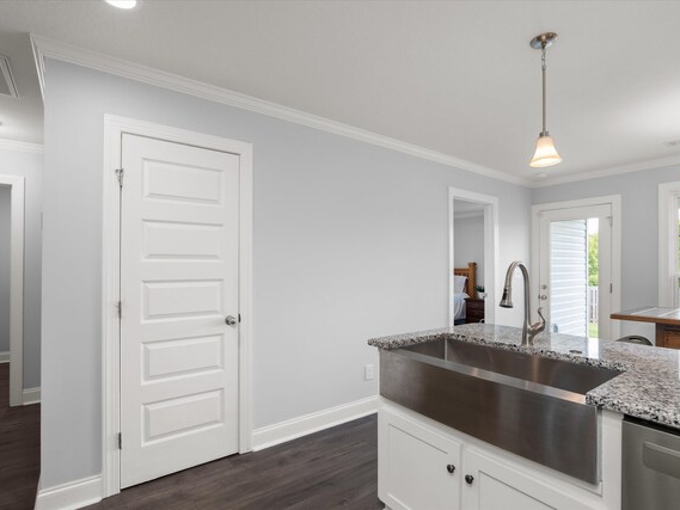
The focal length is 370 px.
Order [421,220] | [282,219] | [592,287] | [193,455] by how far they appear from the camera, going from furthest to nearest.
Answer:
[592,287] → [421,220] → [282,219] → [193,455]

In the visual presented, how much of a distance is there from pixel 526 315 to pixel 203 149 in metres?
2.22

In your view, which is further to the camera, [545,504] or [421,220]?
[421,220]

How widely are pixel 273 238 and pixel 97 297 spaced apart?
121cm

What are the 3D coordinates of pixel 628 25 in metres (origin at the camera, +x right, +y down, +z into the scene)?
(1.47, -1.17, 1.92)

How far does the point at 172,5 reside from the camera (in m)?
1.75

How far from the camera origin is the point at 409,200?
3.86 meters

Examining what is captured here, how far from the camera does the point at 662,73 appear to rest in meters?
2.42

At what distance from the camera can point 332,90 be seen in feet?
8.61

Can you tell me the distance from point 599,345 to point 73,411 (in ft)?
9.12

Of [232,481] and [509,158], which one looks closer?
[232,481]

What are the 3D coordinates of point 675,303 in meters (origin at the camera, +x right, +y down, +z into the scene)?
(3.72, 0.54, 4.20)

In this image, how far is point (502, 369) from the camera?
187cm

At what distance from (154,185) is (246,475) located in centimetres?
194

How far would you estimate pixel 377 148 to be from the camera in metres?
3.60

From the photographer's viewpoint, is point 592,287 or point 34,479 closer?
point 34,479

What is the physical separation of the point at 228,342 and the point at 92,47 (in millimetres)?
1964

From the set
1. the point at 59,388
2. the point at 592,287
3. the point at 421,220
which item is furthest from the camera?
the point at 592,287

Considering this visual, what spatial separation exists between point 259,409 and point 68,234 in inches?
67.0

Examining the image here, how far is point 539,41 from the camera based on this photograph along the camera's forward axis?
204cm

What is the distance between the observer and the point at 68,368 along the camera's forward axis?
80.7 inches

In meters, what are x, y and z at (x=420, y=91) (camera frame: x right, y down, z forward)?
(0.57, -1.17, 2.65)

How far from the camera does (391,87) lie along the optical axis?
2.60 meters
